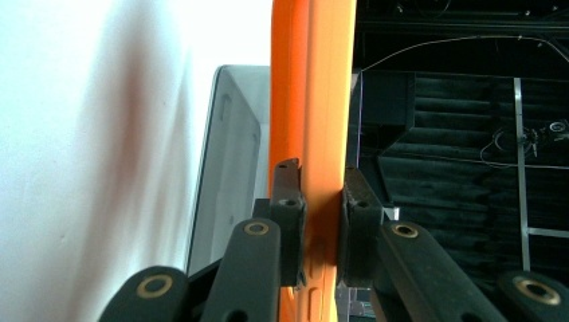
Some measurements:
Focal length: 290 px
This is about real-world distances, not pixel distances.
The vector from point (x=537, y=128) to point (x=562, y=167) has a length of 29 cm.
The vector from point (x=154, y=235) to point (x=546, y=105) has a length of 257 cm.
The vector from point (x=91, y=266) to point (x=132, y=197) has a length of 3 cm.
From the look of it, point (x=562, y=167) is 187 cm from the camera.
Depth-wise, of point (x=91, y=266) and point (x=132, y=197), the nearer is point (x=91, y=266).
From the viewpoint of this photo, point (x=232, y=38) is 23 cm away.
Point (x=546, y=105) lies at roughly 193 cm from the camera.
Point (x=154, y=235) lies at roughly 14 cm from the camera.
